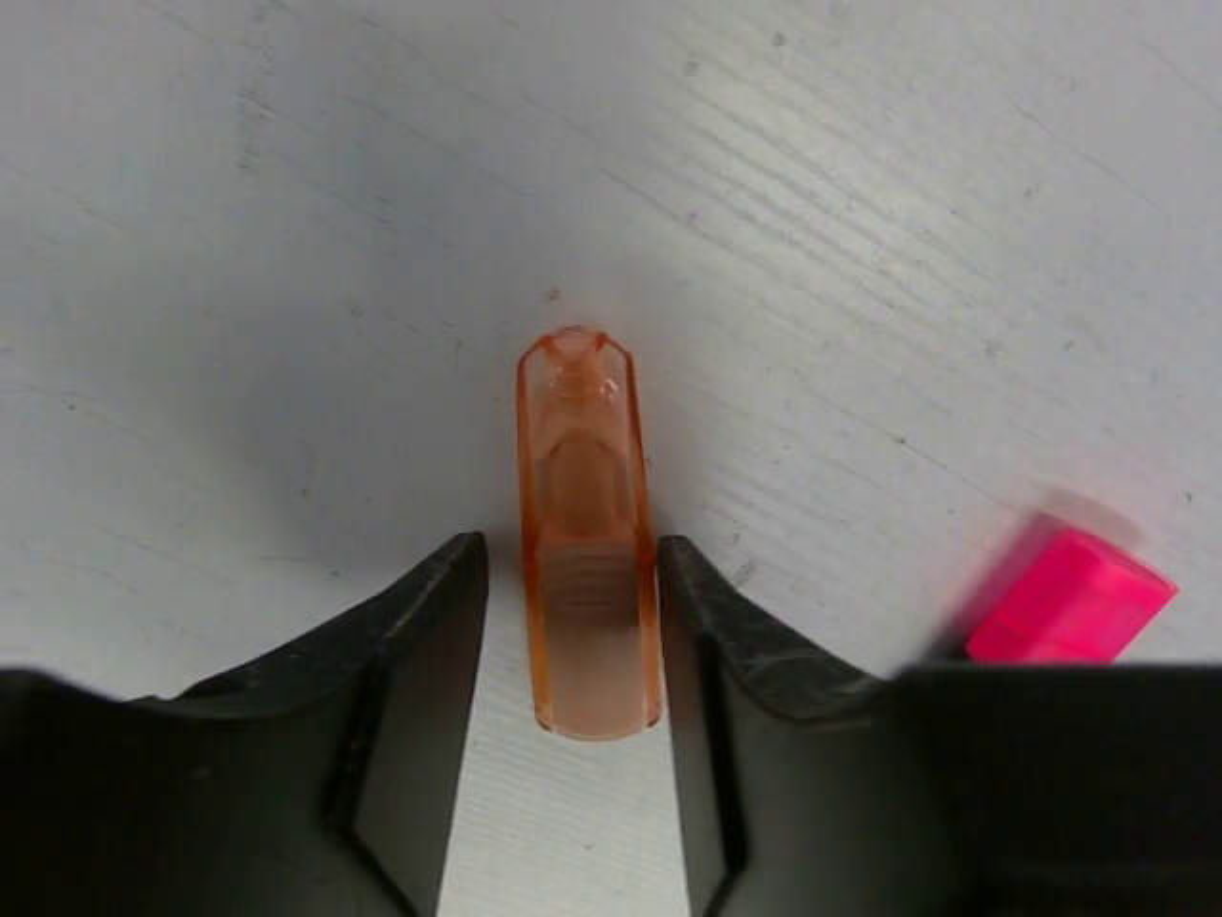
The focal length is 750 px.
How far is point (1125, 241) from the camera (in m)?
0.129
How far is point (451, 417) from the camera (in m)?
0.139
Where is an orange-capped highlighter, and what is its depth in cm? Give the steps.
Pixel: (587, 539)
Edge pixels: (577, 327), (598, 737)
Apparent size = √((598 − 577)² + (737 − 327)²) = 411 px
True size ≈ 8.1 cm
Distance from the camera = focal length × true size ÷ apparent size = 750 × 8.1 ÷ 411 = 14.8 cm
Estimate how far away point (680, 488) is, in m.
0.146
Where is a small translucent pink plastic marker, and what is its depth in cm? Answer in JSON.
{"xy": [1089, 597], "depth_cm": 14.1}
